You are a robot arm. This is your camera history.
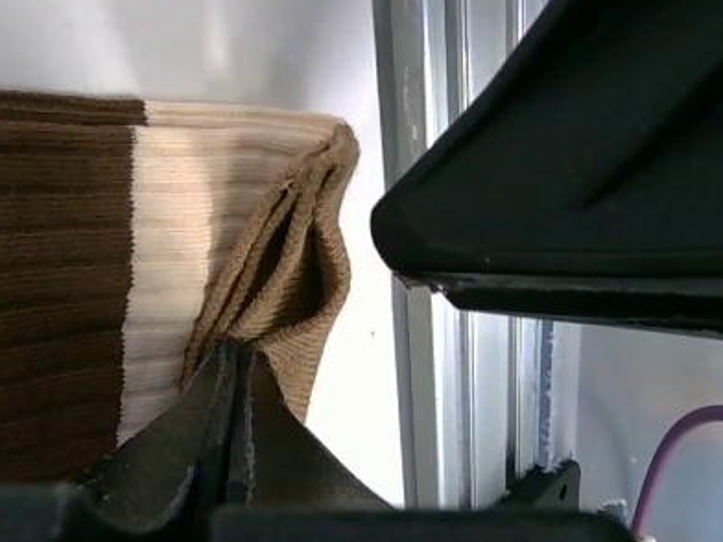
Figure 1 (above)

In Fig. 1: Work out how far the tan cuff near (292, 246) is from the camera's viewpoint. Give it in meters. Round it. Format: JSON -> {"result_m": 0.15}
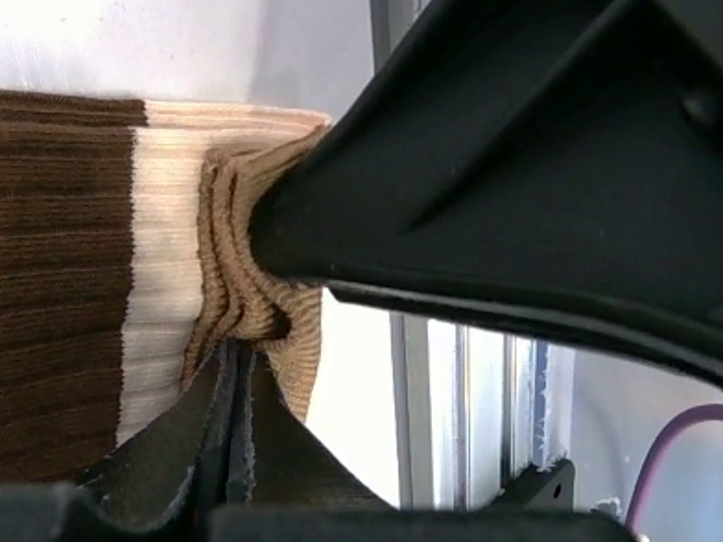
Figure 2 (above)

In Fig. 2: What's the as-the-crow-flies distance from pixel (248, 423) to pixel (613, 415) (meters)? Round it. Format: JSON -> {"result_m": 0.28}
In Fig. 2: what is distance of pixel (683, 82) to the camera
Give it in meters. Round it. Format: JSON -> {"result_m": 0.10}
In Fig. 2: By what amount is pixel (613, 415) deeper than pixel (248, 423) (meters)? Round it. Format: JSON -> {"result_m": 0.25}
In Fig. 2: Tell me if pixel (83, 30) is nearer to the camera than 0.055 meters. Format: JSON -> {"result": false}
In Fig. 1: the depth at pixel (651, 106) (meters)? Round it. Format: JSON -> {"result_m": 0.10}
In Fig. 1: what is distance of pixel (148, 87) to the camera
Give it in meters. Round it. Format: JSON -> {"result_m": 0.13}
